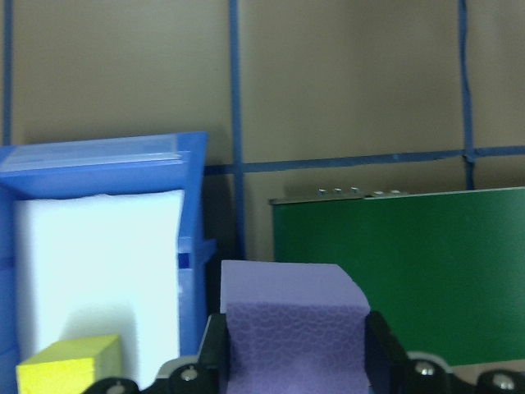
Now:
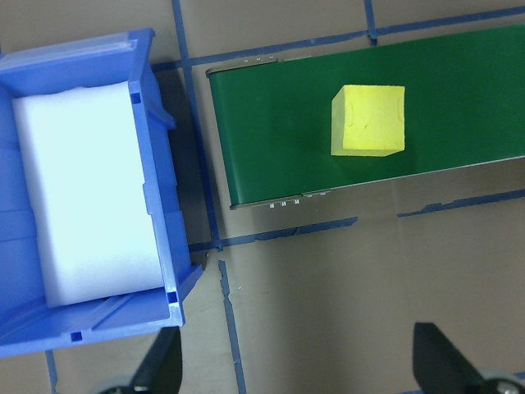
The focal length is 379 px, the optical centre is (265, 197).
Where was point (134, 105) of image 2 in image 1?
[182, 270]
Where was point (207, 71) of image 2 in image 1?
[271, 201]
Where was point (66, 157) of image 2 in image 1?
[75, 282]
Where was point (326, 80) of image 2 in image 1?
[426, 228]
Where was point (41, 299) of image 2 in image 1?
out of view
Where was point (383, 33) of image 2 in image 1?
[482, 154]
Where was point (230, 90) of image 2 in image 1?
[301, 229]
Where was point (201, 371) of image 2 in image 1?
out of view
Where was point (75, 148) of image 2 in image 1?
[88, 272]
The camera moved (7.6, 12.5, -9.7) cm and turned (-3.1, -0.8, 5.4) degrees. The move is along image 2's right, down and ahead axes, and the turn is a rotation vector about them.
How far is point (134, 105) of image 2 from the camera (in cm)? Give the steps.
In image 1: (182, 270)
Lens distortion: small
Corrected for the turn = (182, 270) rotated by (3.1, 0.8, -5.4) degrees = (194, 256)
Disparity in y = 256 - 105 = 151 px
Pixels from centre = 256 - 197 = 59 px
Depth = (focal length * move down - pixels from centre * move ahead) / disparity = (379 * 12.5 - 59 * (-9.7)) / 151 = (4737.5 - (-572.3)) / 151 = 5309.8 / 151 = 35.2 cm
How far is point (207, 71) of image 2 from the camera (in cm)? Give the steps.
In image 1: (271, 201)
Lens distortion: small
Corrected for the turn = (271, 201) rotated by (3.1, 0.8, -5.4) degrees = (276, 180)
Disparity in y = 180 - 71 = 109 px
Pixels from centre = 180 - 197 = -17 px
Depth = (focal length * move down - pixels from centre * move ahead) / disparity = (379 * 12.5 - (-17) * (-9.7)) / 109 = (4737.5 - 164.9) / 109 = 4572.6 / 109 = 42.0 cm
